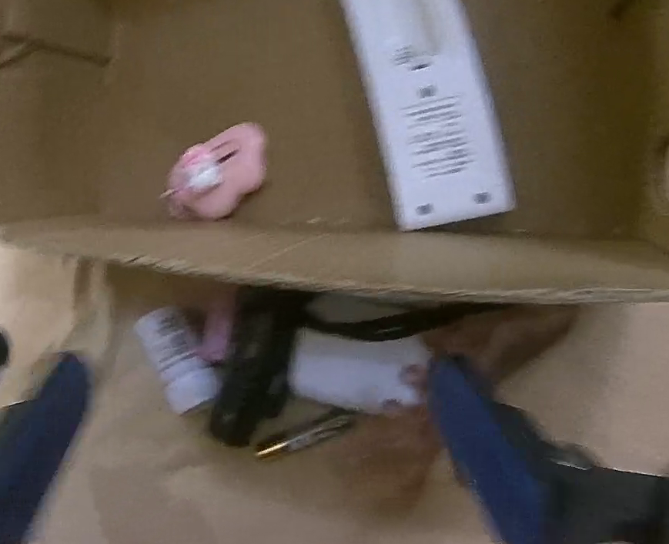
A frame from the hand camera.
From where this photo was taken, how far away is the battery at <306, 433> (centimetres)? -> The camera is 18.7 centimetres from the battery at <306, 433>.
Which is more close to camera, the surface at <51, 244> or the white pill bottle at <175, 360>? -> Looks like the surface at <51, 244>.
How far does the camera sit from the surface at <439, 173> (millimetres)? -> Around 175 millimetres.
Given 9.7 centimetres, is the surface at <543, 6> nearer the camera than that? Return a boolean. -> false
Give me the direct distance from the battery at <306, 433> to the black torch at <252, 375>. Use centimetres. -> Around 3.4 centimetres.
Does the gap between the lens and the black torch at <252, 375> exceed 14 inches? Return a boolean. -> false
